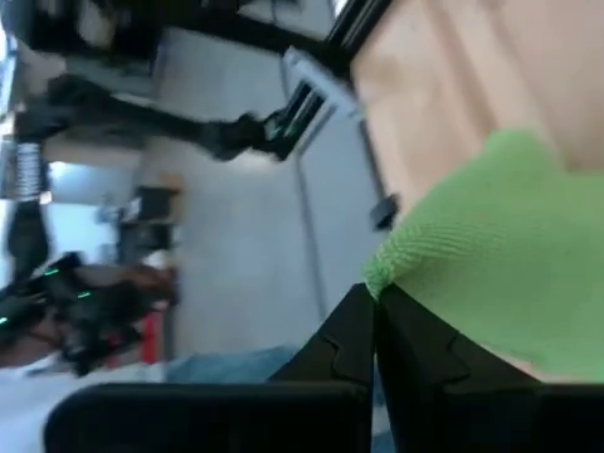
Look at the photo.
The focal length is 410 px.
So is the surface at (285, 235) further from the camera than 200 centimeters, would you say? Yes or no? Answer: Yes
If you measured from the camera, would the surface at (437, 359) or the surface at (560, 145) be closer? Answer: surface at (437, 359)
Please compute the straight-line distance between the surface at (519, 93) and the surface at (560, 145). I need it in centimetres. Digits only. Answer: 7.2
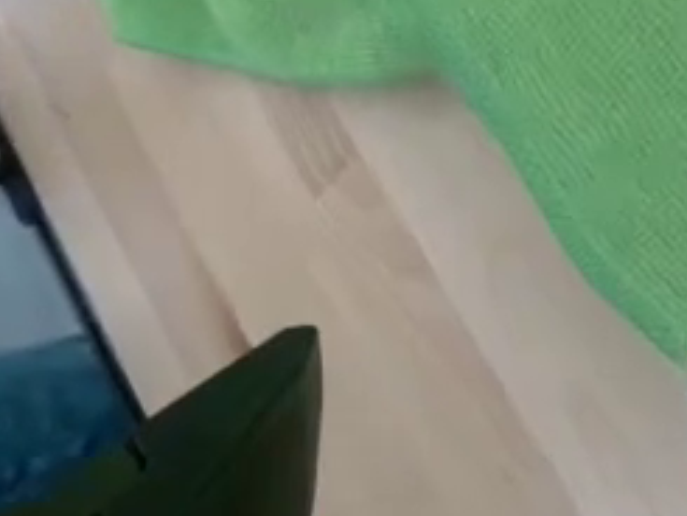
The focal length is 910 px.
So is the surface at (598, 405) further from the camera than 40 centimeters, would you say? Yes or no? Answer: No
If you measured from the camera, would the surface at (32, 150) or the surface at (466, 321) be closer? Answer: surface at (466, 321)
Please compute the straight-line distance between the surface at (534, 413) and the surface at (127, 180). I need it in centimetres. Digits only. Answer: 19.3
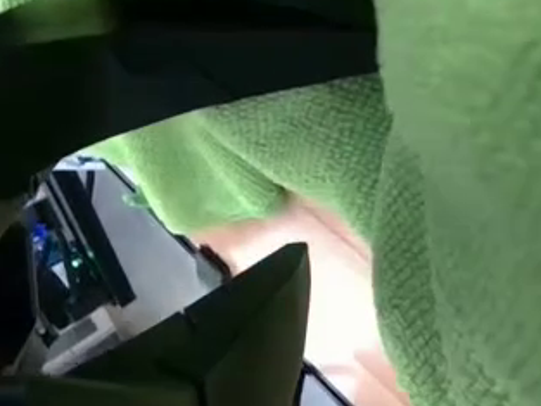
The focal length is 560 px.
So is the surface at (152, 116) further from the camera than 5.4 centimeters, would you say? Yes or no? Answer: Yes
If you measured from the camera, would the surface at (165, 76) or the surface at (123, 254) be closer? Answer: surface at (165, 76)
Please compute the straight-line distance between the surface at (18, 92) and the surface at (123, 254). I need it in centimetres. Digits only. Answer: 43.5
